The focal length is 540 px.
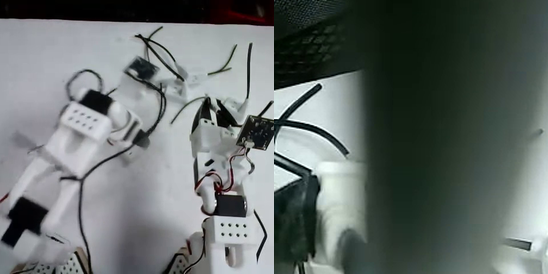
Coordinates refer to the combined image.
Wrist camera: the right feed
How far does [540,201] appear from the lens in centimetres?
32.2

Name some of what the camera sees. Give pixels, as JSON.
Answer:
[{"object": "white plug", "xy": [337, 187]}]

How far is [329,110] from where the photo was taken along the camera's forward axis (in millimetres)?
418

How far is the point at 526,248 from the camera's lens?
0.984ft

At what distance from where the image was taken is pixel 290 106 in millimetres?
424

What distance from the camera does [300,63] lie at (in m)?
0.701

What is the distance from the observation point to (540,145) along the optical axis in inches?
14.12

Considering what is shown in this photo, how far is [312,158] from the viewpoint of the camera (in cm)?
37.6
